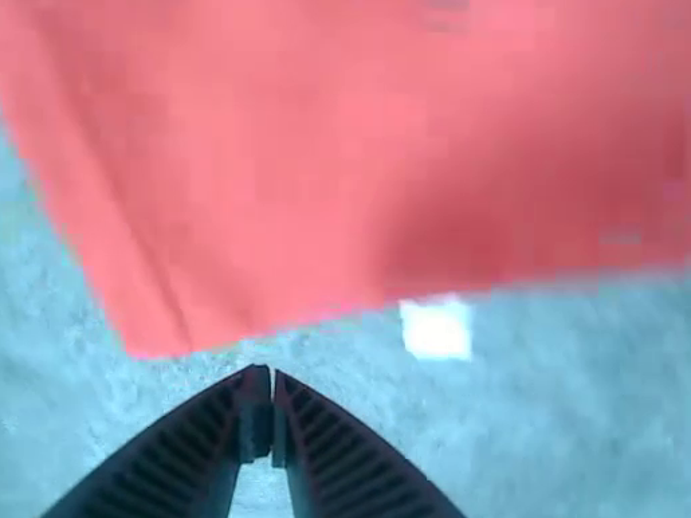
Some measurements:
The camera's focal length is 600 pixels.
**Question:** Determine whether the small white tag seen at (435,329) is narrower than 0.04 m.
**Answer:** Yes

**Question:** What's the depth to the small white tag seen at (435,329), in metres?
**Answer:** 0.189 m

